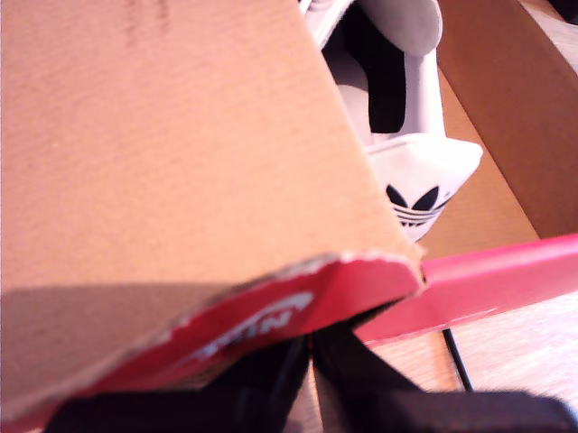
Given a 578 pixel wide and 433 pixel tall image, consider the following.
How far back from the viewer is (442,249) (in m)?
0.255

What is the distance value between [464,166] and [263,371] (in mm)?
115

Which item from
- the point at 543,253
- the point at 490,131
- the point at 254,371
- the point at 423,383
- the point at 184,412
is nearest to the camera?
the point at 184,412

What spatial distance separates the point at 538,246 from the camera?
121 mm

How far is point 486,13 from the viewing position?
30.6 centimetres

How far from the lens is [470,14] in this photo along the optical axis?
0.318 m

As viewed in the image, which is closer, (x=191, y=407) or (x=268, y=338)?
(x=191, y=407)

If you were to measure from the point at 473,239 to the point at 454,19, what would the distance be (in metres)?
0.189

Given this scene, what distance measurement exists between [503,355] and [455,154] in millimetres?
143

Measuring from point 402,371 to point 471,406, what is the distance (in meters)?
0.166

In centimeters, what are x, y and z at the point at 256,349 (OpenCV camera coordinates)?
(-1.0, 2.9, 9.5)

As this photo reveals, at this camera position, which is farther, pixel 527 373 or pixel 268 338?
pixel 527 373

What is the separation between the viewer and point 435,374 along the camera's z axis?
21.5cm

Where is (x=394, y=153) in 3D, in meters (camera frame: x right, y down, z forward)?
(0.036, -0.027, 0.156)

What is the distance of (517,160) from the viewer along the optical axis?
0.974ft

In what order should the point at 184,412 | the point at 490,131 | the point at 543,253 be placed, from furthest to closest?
the point at 490,131, the point at 543,253, the point at 184,412

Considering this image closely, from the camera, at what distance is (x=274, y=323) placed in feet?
0.291

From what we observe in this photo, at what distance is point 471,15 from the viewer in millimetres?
318

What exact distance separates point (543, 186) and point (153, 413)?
0.297 m

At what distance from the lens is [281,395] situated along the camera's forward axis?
8.3cm

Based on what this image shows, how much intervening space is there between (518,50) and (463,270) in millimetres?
245

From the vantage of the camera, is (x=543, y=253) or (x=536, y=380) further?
(x=536, y=380)

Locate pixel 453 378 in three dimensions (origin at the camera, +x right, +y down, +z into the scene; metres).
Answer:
(0.082, 0.082, 0.218)
